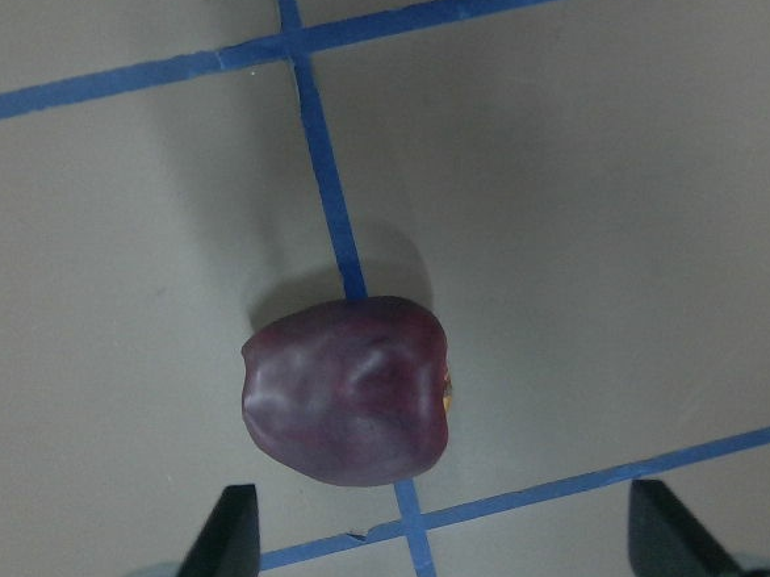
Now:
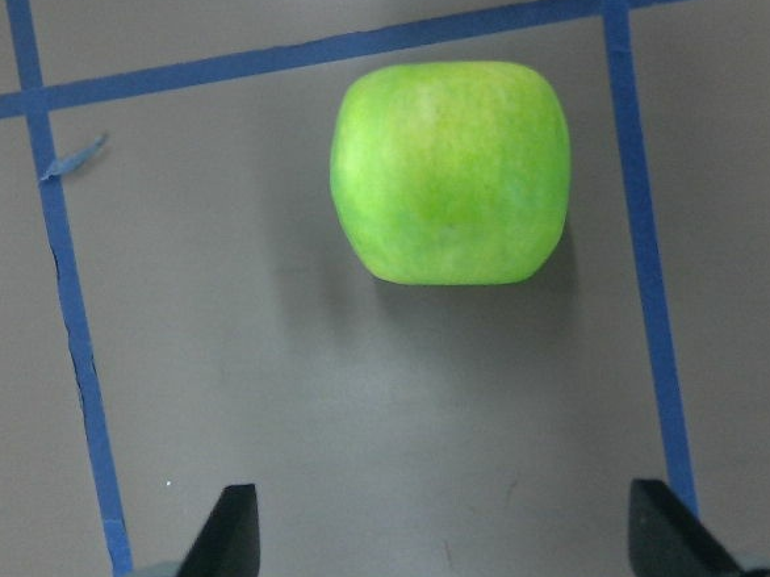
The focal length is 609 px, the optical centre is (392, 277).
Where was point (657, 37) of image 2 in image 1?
out of view
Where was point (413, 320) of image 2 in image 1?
out of view
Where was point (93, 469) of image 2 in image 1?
out of view
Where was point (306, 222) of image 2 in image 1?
out of view
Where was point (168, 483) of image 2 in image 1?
out of view
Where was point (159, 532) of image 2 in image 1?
out of view
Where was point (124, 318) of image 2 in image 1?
out of view
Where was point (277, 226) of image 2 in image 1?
out of view
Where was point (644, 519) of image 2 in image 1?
on the gripper
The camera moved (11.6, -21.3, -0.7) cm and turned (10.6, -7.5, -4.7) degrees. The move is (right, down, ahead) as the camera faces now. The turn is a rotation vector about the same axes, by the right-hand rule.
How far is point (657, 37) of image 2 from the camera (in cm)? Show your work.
Match in image 1: out of view, so can't triangulate
Depth by eye ≈ 24.0 cm
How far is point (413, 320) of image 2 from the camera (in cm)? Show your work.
Match in image 1: out of view, so can't triangulate
Depth by eye ≈ 25.2 cm
